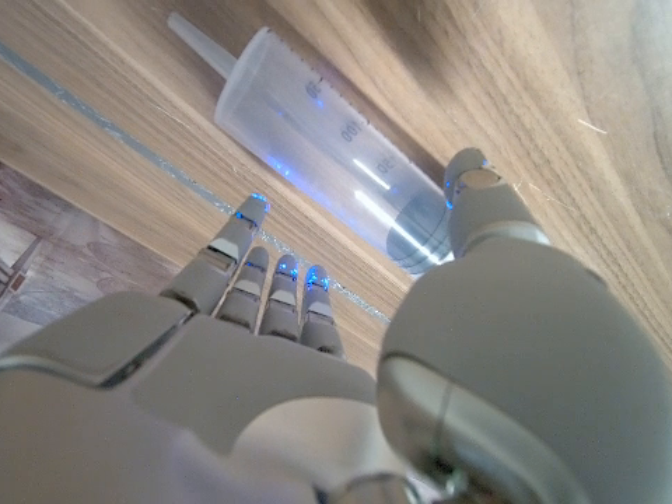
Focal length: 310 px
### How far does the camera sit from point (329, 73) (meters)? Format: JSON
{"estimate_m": 0.172}

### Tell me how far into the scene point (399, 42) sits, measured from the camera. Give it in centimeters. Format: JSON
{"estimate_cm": 15.2}

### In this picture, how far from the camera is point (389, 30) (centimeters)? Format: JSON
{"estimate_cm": 14.8}

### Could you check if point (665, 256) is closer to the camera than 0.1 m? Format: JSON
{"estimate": false}

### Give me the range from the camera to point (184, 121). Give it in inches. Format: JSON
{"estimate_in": 9.1}

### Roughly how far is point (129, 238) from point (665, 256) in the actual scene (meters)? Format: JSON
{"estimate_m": 0.572}

